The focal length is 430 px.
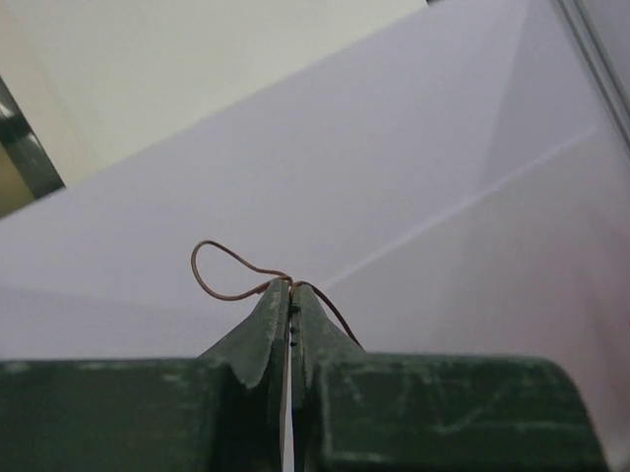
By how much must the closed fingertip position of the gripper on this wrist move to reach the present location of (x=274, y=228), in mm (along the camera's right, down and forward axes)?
(-62, -32, 586)

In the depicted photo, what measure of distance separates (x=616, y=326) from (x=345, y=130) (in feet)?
2.189

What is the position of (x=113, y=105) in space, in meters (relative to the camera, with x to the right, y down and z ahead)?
(-0.358, -0.232, 0.737)

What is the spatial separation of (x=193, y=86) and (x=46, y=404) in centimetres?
81.5

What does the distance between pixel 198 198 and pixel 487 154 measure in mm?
544

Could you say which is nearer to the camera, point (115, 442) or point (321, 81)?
point (115, 442)

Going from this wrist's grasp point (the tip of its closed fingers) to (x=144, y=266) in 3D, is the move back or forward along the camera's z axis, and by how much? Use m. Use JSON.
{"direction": "forward", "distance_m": 0.540}

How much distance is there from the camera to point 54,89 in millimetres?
717

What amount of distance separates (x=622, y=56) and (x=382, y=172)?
19.87 inches

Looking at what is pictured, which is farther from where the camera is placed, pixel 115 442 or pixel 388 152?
pixel 388 152

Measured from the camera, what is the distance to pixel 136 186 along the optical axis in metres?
0.691

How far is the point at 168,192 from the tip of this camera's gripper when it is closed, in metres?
0.608

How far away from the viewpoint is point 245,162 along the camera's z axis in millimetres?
730

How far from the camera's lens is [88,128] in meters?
0.727

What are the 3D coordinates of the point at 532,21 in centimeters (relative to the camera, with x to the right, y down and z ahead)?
(42.7, -42.4, 85.3)

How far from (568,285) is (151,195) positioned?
0.799 metres

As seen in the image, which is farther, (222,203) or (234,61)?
(234,61)

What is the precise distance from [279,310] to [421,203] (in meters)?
0.716

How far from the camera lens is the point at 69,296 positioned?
663 millimetres

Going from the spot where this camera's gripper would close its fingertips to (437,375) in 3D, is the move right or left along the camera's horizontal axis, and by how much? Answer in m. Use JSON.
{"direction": "right", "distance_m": 0.019}

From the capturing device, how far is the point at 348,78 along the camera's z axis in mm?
773

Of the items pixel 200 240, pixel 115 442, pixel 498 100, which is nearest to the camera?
pixel 115 442

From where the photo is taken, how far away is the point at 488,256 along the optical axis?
0.815 meters

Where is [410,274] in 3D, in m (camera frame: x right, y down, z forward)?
(0.173, 0.071, 0.782)

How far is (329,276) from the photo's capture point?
2.465 feet

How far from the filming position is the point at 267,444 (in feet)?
0.209

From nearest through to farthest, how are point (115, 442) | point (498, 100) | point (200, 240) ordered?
point (115, 442)
point (200, 240)
point (498, 100)
